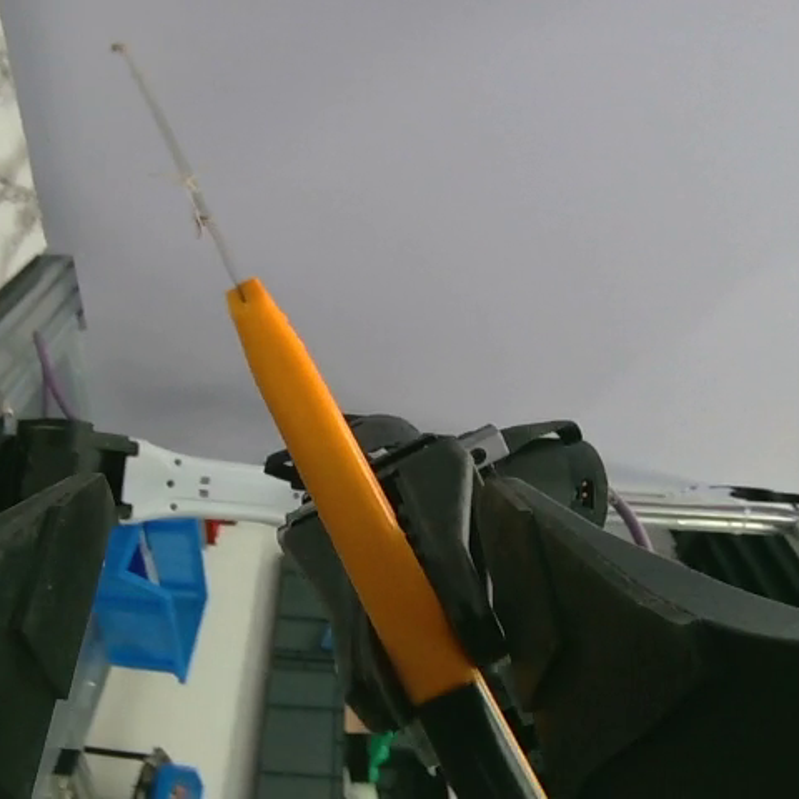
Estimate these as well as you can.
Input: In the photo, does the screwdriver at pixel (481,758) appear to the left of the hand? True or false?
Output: false
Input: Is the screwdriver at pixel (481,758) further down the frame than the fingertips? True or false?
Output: true
